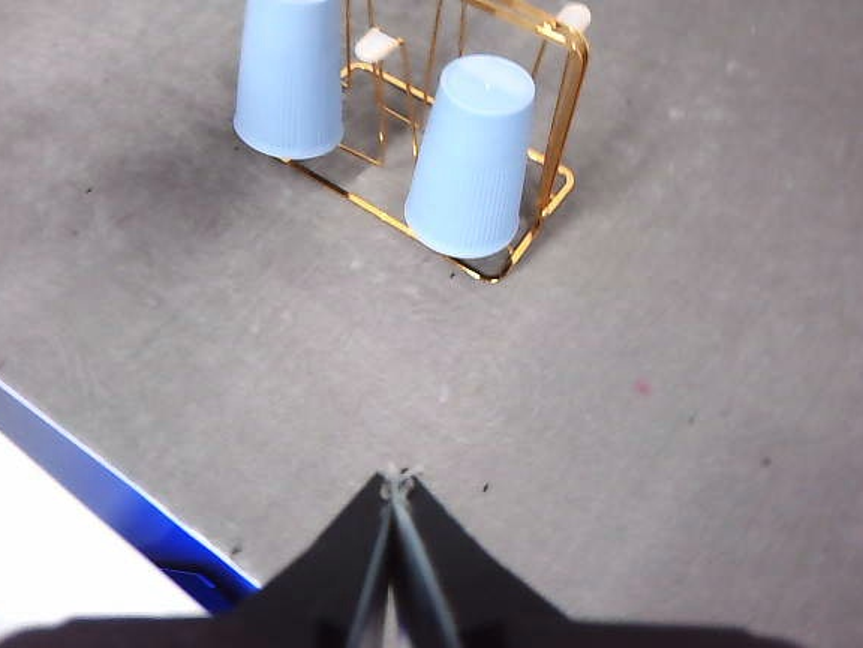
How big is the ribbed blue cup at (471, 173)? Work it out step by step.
Physical size ≈ 12.4 cm
Edges: (451, 255), (501, 57)
Apparent size = sqrt((501 - 451)^2 + (255 - 57)^2) = 204 px
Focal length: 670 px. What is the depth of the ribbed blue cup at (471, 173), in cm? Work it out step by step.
Distance from the camera = focal length * physical size / apparent size = 670 * 12.4 / 204 = 40.7 cm
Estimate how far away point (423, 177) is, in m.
0.436
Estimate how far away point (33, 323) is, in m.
0.487
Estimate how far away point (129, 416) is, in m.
0.458
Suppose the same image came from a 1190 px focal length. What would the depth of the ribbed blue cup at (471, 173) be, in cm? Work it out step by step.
Distance from the camera = focal length * physical size / apparent size = 1190 * 12.4 / 204 = 72.3 cm
